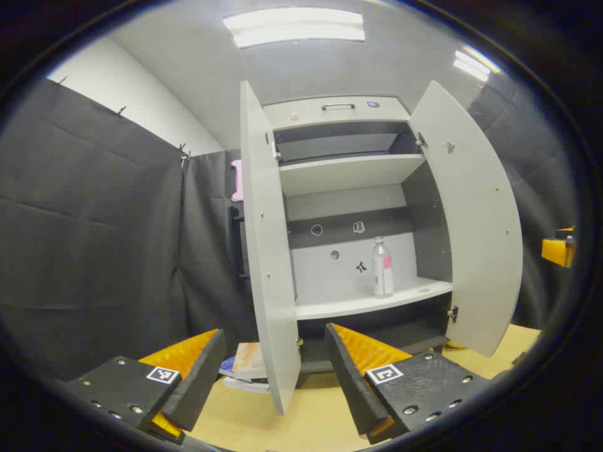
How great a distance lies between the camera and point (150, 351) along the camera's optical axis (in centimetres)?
54.9

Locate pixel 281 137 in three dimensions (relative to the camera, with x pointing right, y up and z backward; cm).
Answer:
(-6.1, 34.7, -63.2)

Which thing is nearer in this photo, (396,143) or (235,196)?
(396,143)

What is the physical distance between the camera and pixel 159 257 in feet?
2.738

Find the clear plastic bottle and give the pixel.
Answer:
(382,267)

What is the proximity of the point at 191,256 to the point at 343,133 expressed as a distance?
103.2 centimetres

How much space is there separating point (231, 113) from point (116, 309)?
283.7 cm

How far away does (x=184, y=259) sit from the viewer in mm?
996

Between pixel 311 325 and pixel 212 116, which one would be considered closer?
pixel 311 325

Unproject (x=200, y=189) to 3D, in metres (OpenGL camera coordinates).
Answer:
(-0.620, 0.265, -1.110)

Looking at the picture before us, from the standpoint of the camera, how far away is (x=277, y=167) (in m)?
0.546

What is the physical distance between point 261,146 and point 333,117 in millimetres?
323

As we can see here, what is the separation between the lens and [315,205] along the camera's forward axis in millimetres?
777

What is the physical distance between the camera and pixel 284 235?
48.1cm

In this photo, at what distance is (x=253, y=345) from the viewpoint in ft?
2.486

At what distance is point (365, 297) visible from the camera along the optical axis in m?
0.627

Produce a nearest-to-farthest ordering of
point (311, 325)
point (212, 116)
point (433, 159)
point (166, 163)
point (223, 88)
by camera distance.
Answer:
point (433, 159) < point (311, 325) < point (166, 163) < point (223, 88) < point (212, 116)

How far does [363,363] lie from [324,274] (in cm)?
65.3
